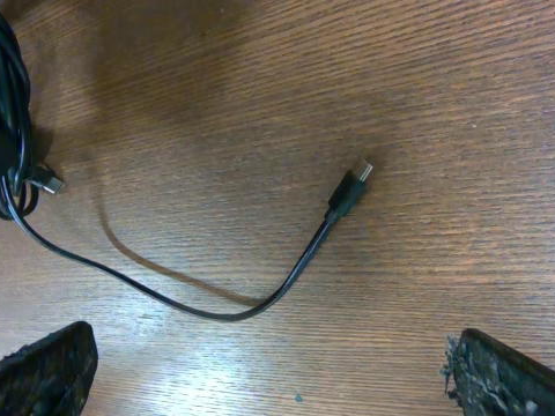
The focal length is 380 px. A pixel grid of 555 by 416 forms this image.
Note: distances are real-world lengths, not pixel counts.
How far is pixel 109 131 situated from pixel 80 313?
11.9 cm

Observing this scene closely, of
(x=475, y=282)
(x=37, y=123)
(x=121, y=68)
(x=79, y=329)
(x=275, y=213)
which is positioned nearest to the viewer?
(x=79, y=329)

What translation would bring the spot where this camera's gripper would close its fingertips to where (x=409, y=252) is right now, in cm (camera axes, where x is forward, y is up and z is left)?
(5.1, 1.7, -5.1)

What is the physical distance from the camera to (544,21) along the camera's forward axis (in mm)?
117

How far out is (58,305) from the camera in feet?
0.801

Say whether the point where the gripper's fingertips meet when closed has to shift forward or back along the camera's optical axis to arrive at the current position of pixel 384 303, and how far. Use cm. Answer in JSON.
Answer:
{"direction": "forward", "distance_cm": 5.9}

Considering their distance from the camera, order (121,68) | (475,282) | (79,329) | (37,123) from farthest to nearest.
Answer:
(37,123)
(121,68)
(475,282)
(79,329)

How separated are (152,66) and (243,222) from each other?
0.291 ft

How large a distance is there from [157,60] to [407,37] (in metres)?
0.115

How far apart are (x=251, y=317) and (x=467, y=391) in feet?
0.360

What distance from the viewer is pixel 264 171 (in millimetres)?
166

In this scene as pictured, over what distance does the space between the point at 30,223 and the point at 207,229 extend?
13.9 cm

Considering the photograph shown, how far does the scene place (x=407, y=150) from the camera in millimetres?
140

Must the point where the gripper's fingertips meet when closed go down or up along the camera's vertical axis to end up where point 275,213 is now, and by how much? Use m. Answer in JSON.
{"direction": "up", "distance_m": 0.032}

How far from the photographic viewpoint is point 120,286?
217 mm

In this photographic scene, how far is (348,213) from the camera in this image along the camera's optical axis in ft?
0.504

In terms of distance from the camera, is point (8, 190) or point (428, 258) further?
point (8, 190)

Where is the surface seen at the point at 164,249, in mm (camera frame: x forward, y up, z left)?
(198, -22, 59)

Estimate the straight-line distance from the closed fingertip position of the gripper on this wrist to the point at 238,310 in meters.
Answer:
0.093

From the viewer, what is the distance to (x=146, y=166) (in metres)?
0.194

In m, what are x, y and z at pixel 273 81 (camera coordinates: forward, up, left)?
(0.158, 0.053, 0.002)

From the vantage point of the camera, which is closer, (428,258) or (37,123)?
(428,258)

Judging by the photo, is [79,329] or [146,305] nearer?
[79,329]

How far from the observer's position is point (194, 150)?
0.180 m

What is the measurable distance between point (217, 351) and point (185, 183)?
88 mm

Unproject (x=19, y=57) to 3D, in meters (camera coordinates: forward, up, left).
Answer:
(0.178, 0.072, 0.123)

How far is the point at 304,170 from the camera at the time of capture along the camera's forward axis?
15.8cm
